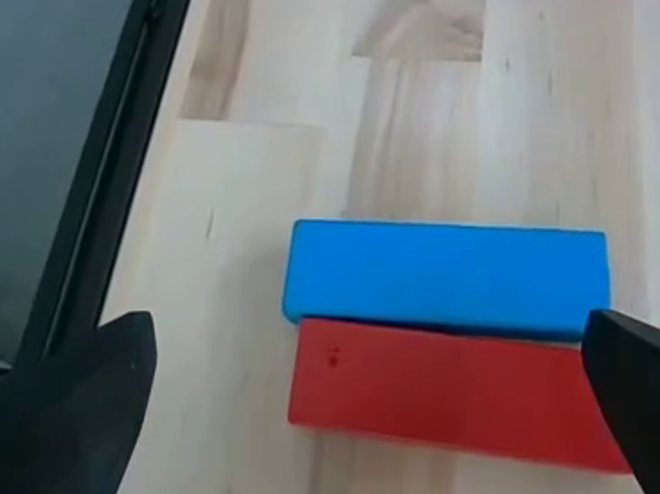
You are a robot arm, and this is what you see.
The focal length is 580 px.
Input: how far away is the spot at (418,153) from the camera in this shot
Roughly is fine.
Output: 17cm.
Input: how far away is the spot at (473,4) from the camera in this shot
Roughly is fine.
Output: 18cm.
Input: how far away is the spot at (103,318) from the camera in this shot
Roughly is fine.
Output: 16cm.
